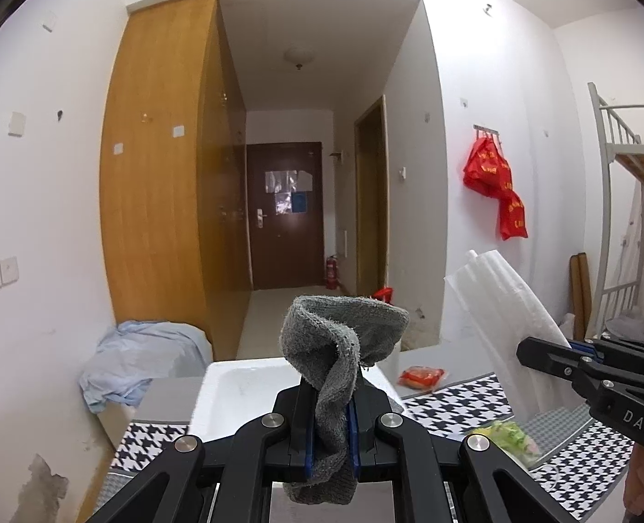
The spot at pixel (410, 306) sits 1.88 m from the camera.
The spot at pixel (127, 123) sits 1.12 m from the camera.
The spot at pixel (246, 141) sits 3.61 m from the camera.
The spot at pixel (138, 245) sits 1.25 m from the camera.
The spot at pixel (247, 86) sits 2.74 m from the camera.
